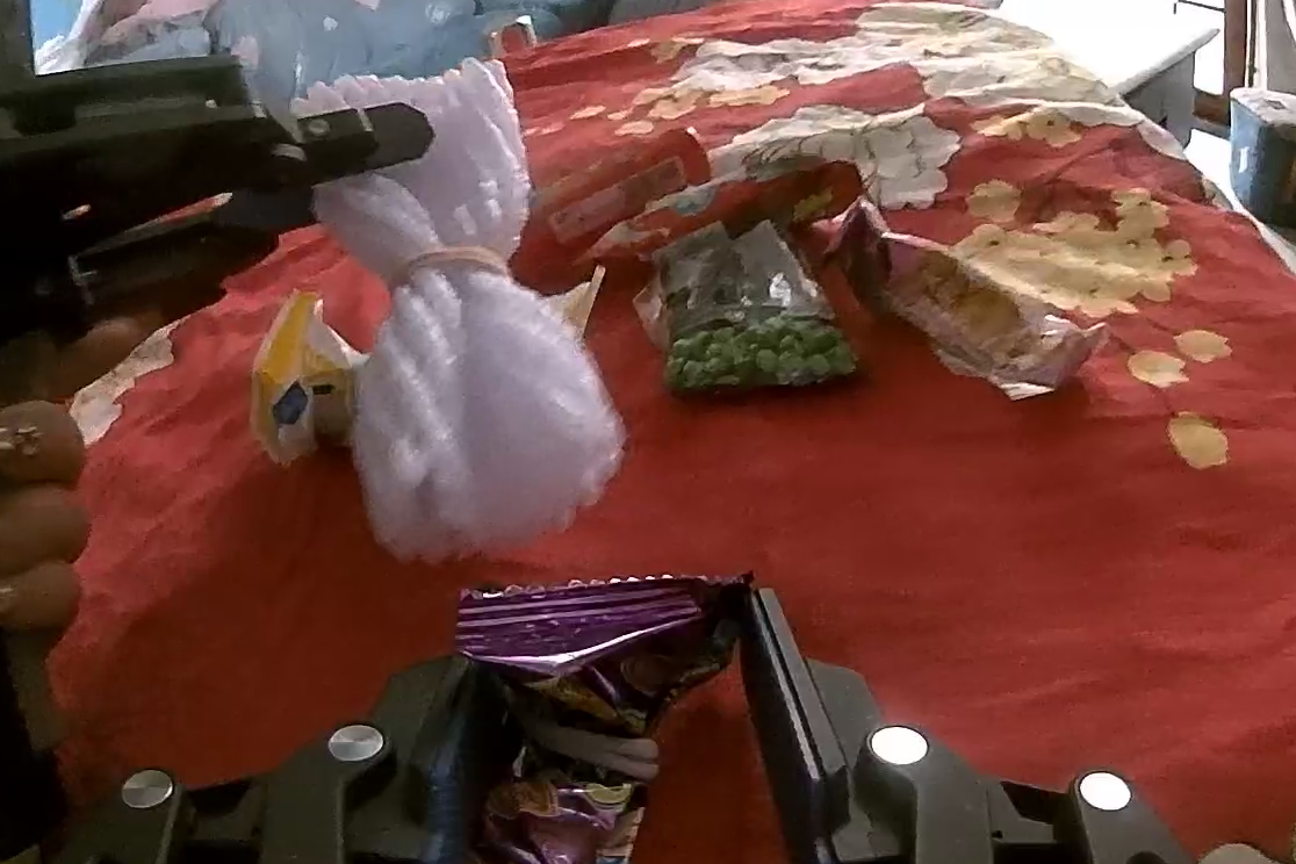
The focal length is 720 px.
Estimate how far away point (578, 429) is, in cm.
12.7
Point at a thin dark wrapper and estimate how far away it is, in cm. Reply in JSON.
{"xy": [596, 662], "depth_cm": 10.2}
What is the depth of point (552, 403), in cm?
12.8
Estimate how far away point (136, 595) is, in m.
0.186
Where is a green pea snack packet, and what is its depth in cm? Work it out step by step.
Pixel: (732, 310)
Edge pixels: (659, 346), (818, 286)
Span in the image = sqrt((818 - 659)^2 + (346 - 286)^2) = 170 px
Actual span: about 4.7 cm
Depth = focal length * actual span / span in the image = 720 * 4.7 / 170 = 19.9 cm
